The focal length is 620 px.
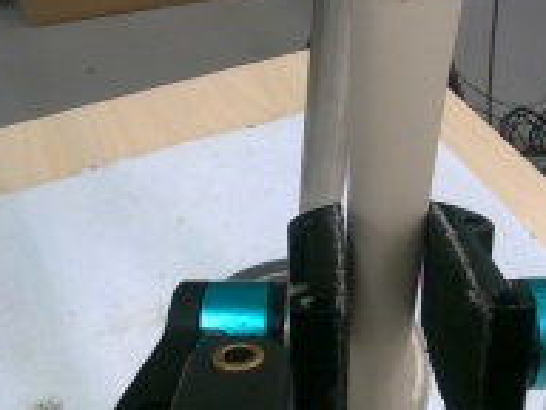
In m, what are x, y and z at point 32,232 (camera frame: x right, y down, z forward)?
(-0.158, 0.018, 0.422)

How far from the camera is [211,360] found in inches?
2.63

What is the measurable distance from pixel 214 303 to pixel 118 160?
16.67 inches

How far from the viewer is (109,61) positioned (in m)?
1.65

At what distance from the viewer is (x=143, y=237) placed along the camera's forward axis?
420 mm

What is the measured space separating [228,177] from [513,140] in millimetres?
1224

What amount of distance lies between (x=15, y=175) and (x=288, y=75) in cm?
24.7

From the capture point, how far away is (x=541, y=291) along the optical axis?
0.255ft

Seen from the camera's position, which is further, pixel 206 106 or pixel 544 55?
pixel 544 55

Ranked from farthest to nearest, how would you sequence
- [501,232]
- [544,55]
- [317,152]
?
[544,55] > [501,232] > [317,152]

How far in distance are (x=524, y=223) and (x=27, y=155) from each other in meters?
0.38

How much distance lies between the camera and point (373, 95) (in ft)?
0.29

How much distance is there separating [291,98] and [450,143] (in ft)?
0.47

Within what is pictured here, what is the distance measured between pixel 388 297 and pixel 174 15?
1.82 meters

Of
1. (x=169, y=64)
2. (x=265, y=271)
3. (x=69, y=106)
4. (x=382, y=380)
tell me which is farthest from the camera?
(x=169, y=64)

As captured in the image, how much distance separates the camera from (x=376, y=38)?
8.7 cm

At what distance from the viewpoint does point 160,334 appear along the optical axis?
36.9 cm

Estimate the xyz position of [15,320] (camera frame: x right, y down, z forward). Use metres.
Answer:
(-0.151, 0.068, 0.374)

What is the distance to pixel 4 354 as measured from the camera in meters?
0.36

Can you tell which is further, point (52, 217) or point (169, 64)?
point (169, 64)

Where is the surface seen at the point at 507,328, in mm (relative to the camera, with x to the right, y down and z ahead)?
(28, 15, 71)

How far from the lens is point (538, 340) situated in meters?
0.07

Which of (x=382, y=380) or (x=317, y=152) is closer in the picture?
(x=382, y=380)
